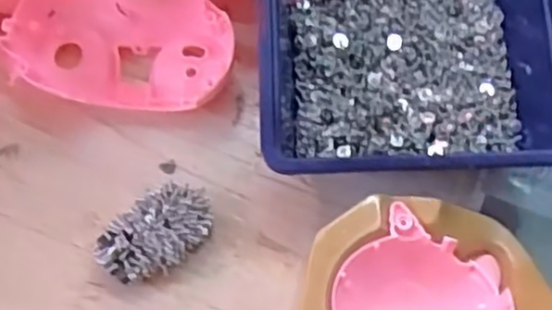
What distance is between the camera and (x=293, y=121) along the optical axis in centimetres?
34.6

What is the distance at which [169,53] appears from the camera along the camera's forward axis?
1.244 feet

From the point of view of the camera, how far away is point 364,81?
0.363 meters

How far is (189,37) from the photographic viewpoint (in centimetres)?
37.3

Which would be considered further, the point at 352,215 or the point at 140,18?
the point at 140,18

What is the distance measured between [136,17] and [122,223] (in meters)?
0.118

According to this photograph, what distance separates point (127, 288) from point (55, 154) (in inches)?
3.36

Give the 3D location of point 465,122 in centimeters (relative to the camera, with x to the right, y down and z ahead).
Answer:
(9.5, -1.6, 34.5)

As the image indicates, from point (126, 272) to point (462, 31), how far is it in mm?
213

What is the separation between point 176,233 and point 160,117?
0.250 feet

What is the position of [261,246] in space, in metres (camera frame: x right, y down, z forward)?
(-0.007, 0.046, 0.345)

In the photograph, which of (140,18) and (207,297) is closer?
(207,297)

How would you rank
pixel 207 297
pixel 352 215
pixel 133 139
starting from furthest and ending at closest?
pixel 133 139 > pixel 207 297 > pixel 352 215

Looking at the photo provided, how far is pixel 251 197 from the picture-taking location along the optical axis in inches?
14.01

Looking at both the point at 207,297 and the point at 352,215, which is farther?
the point at 207,297

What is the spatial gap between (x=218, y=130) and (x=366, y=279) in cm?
12.2

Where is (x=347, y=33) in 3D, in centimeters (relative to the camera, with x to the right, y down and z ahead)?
(3.8, -6.4, 36.7)

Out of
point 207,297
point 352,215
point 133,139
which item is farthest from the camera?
point 133,139

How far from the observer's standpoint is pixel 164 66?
37.8 centimetres

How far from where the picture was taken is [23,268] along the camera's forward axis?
343mm

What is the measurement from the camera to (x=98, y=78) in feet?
1.241

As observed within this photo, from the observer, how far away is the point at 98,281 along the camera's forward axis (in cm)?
33.9

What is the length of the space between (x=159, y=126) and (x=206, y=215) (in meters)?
0.066
